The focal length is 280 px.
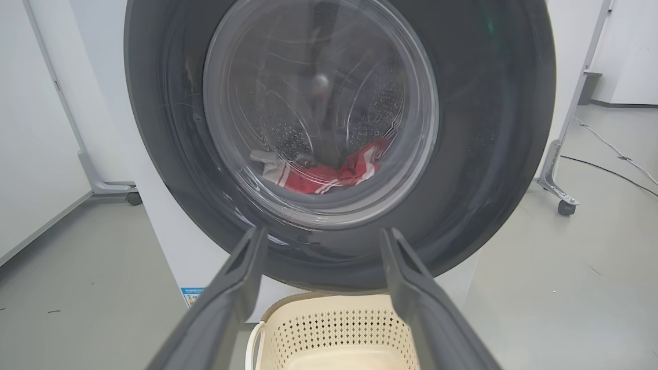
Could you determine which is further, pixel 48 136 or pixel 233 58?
pixel 48 136

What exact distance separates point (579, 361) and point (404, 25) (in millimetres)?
716

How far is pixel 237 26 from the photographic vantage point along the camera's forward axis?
1.119 feet

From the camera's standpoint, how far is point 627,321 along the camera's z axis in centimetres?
61.7

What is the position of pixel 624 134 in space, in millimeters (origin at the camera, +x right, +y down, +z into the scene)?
(2014, -348, 1861)

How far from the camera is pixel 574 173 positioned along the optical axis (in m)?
1.377

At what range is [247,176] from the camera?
41.9cm

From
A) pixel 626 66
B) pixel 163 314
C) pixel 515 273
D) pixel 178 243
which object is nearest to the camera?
pixel 178 243

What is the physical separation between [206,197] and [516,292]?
765 millimetres

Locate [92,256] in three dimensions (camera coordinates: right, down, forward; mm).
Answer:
(-638, 193, 729)

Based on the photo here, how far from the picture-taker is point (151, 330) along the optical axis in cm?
54.5

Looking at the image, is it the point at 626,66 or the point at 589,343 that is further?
the point at 626,66

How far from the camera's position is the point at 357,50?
37.9 centimetres

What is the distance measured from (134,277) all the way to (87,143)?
60.1cm

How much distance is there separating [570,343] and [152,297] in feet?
3.071

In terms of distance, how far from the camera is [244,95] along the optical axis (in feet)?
1.287

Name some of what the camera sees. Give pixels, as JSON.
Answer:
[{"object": "white partition", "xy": [10, 129]}]

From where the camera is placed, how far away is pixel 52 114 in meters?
0.871
